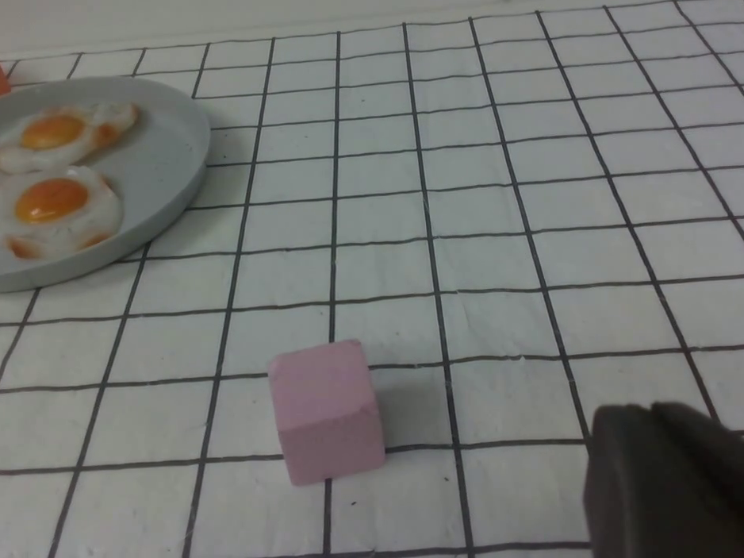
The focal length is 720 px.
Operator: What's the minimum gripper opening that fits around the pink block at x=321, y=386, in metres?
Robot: roughly 0.034 metres
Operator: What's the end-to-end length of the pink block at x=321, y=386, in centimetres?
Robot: Estimated 4.7 centimetres.
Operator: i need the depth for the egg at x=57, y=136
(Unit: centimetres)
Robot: Approximately 43.2 centimetres.
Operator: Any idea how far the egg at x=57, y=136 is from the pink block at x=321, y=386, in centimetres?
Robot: roughly 27.8 centimetres
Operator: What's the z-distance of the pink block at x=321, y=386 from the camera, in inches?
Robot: I'd estimate 9.7 inches.
